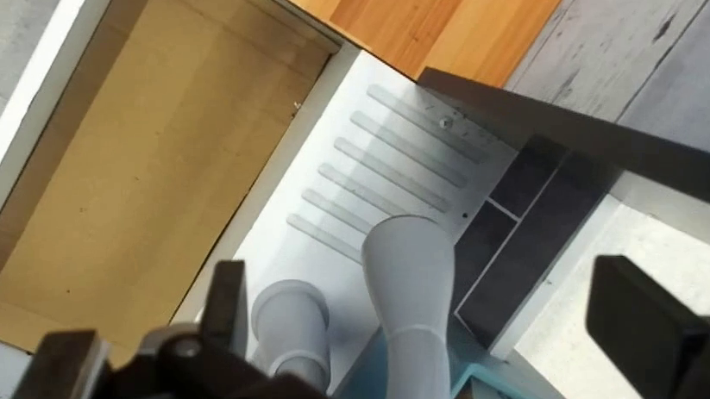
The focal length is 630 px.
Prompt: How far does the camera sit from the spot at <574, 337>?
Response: 48.2 inches

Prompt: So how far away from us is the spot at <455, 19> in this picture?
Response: 14.7 inches

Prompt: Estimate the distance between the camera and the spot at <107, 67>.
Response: 16.9 inches

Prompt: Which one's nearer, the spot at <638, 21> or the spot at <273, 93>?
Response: the spot at <638, 21>

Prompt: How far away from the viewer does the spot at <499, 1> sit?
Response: 14.7 inches

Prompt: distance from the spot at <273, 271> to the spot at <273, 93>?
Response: 5.6 inches

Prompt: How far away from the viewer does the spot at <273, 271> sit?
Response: 15.6 inches

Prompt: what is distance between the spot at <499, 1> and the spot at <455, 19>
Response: 1.1 inches

